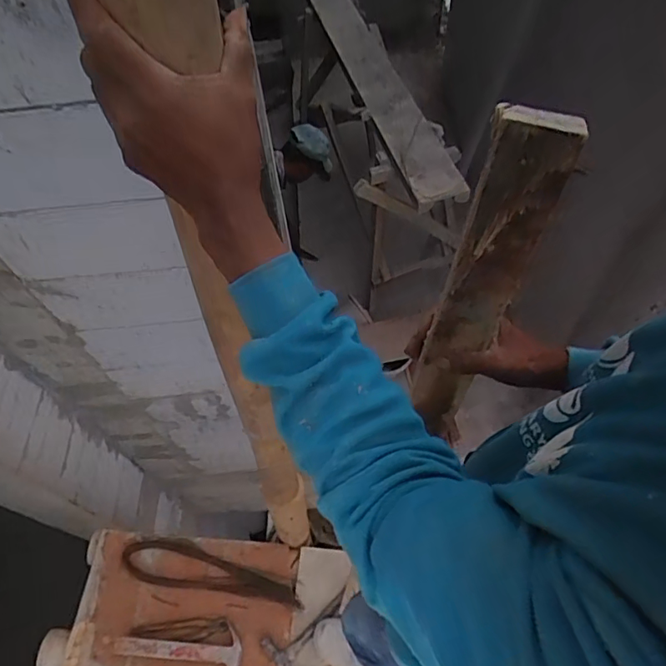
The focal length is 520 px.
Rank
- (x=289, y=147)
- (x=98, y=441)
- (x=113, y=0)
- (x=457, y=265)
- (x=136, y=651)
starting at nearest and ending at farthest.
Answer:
(x=113, y=0)
(x=457, y=265)
(x=136, y=651)
(x=98, y=441)
(x=289, y=147)

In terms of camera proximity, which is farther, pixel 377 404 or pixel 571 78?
pixel 571 78

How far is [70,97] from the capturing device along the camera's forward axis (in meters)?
0.782

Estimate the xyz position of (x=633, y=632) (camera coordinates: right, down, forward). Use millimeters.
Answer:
(78, 78, 135)

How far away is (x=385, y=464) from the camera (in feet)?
1.056

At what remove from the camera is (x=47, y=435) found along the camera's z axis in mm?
1505

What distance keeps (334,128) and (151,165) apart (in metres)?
2.321

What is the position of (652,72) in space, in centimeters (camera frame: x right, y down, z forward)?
(116.9, -95.5, 189.5)

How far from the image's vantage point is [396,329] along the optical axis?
2.378 metres

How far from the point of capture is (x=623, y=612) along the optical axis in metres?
0.141

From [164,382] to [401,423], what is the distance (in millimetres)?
1313

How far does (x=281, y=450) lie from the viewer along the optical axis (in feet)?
2.716

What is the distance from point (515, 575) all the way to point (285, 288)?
22.0 cm

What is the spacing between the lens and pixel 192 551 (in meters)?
1.293

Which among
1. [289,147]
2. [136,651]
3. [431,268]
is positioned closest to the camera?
[136,651]

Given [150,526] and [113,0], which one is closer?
[113,0]

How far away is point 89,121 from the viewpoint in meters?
0.808

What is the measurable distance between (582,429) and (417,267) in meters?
2.147

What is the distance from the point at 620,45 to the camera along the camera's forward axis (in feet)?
5.945

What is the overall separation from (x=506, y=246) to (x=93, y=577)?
4.210ft

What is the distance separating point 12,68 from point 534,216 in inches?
30.05

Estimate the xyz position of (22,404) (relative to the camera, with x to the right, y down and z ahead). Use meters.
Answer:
(-0.830, 0.191, 1.386)
